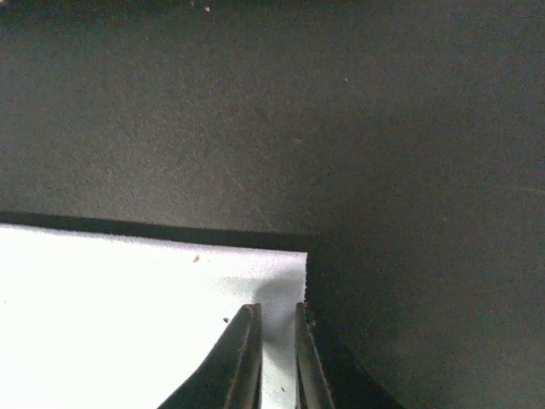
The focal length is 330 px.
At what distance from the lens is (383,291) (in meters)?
0.094

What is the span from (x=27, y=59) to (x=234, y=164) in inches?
2.87

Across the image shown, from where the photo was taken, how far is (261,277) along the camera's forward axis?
93mm

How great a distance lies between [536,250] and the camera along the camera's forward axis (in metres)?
0.088

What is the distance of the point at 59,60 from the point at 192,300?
0.272 feet

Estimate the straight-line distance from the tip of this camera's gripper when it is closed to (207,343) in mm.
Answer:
22

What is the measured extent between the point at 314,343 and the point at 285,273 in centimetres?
2.8

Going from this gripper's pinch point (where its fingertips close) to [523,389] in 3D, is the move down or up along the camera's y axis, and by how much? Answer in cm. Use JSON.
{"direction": "down", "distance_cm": 1.8}

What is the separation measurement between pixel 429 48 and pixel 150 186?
0.285ft

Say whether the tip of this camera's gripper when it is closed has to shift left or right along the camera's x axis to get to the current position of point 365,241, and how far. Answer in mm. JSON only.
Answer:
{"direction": "right", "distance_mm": 24}

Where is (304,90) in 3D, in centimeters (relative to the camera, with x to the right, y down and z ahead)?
(1.0, -3.2, 9.2)

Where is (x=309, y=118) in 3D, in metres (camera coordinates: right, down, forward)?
(0.011, -0.024, 0.093)

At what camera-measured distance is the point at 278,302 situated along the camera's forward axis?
0.092 m

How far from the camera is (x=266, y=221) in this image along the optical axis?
96 millimetres

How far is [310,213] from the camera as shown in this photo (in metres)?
0.095

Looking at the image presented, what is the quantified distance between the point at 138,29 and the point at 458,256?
111 millimetres

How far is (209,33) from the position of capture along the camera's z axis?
0.094 meters

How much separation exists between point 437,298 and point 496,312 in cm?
1.6

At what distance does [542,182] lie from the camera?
86 millimetres

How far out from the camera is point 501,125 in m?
0.086

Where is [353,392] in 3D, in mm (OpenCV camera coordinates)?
(13, 29, 52)

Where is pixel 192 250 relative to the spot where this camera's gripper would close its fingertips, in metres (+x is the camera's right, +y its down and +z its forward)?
(-0.025, -0.020, 0.001)
